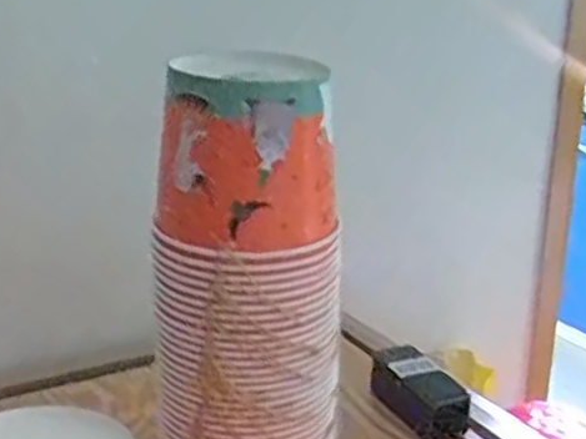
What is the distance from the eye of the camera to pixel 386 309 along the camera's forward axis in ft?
6.561

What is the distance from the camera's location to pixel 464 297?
1.977 meters

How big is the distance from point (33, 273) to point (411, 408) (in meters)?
0.488

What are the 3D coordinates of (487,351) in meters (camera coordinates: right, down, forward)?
(0.459, 0.310, 2.018)

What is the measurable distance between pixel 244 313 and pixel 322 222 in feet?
0.344

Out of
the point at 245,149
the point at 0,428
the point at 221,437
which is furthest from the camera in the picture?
the point at 221,437

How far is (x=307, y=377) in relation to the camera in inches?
28.86

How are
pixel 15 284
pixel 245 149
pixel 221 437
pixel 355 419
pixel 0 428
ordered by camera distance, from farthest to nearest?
pixel 15 284 > pixel 355 419 > pixel 221 437 > pixel 245 149 > pixel 0 428

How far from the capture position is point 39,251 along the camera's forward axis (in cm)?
107.7

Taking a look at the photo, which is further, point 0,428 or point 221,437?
point 221,437

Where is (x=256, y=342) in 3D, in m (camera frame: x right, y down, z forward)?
(-0.029, 0.099, 0.706)

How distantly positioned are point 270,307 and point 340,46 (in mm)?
1149

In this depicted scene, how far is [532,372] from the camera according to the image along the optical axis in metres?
2.084

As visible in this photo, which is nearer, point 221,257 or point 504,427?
point 221,257

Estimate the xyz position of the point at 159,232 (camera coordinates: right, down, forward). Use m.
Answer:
(-0.108, 0.011, 0.721)

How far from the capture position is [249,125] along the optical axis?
661mm

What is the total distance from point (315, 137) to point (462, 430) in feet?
1.210

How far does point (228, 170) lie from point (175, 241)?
0.082m

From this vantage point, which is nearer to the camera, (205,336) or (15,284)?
(205,336)

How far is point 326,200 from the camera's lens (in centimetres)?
72.5

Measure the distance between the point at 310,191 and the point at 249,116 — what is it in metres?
0.083

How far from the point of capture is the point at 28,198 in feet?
3.509

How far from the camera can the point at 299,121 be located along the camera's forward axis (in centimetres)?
67.0
